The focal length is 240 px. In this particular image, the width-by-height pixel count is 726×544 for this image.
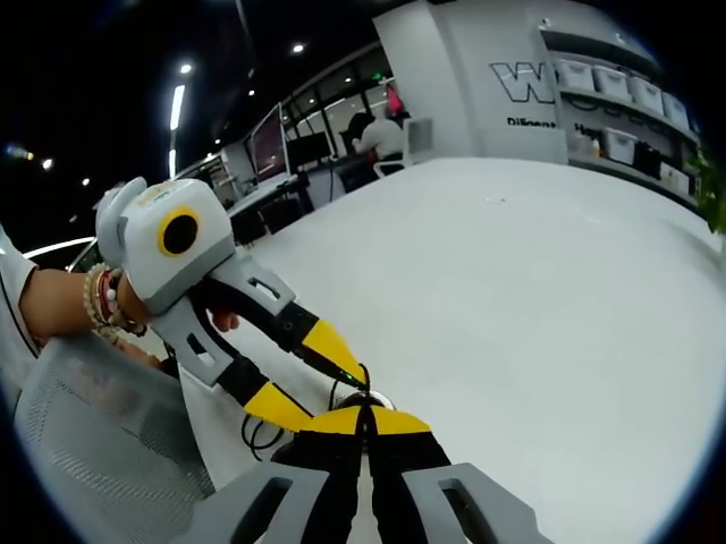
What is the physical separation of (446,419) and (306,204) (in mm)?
814

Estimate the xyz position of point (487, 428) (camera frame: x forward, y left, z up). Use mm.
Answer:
(119, -77, -90)

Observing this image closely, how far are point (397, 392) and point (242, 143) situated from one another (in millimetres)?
5748

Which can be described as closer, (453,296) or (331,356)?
(331,356)

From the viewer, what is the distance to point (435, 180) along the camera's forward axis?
2.071 feet

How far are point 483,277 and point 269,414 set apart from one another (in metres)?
0.235

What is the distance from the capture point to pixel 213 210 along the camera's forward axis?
113 mm

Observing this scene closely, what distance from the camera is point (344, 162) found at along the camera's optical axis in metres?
1.928

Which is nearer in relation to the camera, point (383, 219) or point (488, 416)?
point (488, 416)

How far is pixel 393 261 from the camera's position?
0.315 m

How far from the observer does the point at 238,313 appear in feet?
0.496

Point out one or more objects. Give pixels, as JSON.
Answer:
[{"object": "thin black rubber ring", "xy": [338, 391]}]

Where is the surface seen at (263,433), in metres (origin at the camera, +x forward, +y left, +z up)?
(0.155, 0.082, -0.117)

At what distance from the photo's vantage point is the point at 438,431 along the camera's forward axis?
0.130 m

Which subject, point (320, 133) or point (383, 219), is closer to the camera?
point (383, 219)

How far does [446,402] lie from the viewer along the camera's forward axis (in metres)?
0.144

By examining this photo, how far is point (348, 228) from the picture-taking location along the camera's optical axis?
461 mm

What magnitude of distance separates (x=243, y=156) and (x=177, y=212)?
18.382 feet
